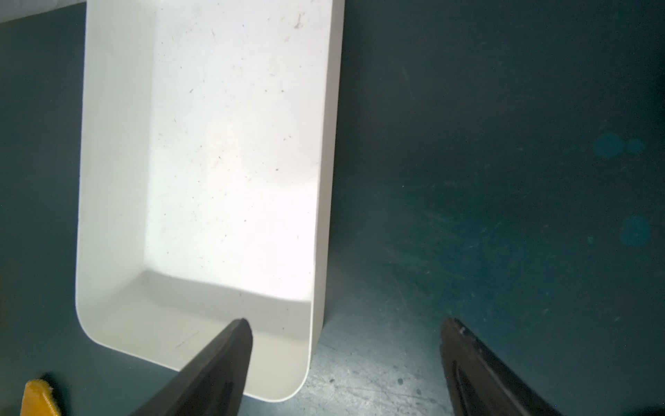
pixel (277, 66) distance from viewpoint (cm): 18.0
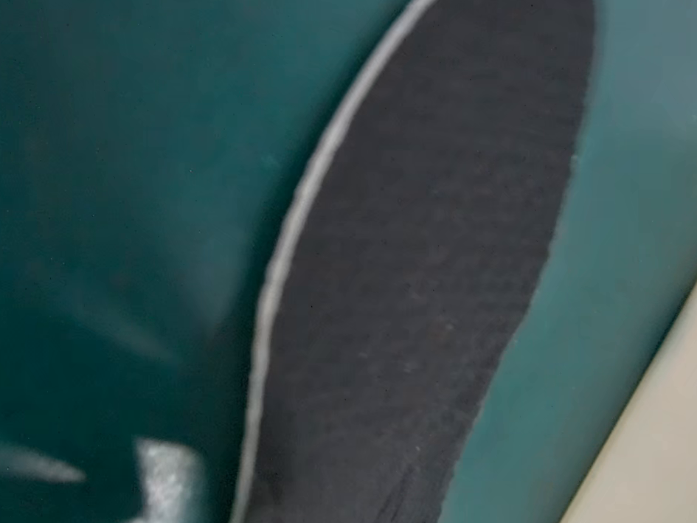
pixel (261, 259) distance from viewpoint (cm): 9.4
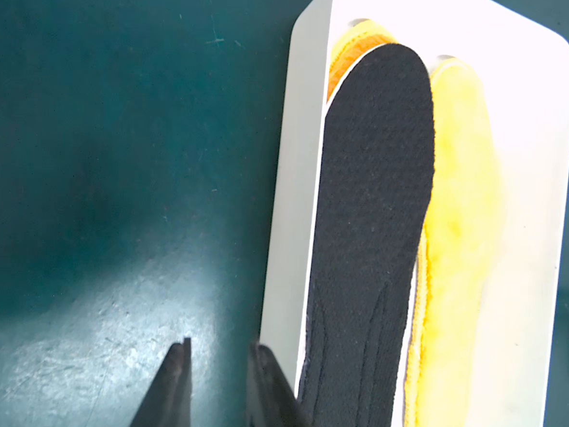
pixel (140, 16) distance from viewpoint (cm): 11.9
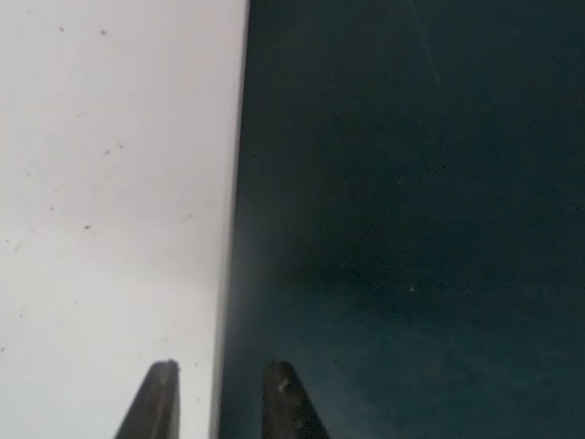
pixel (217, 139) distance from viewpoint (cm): 12.6
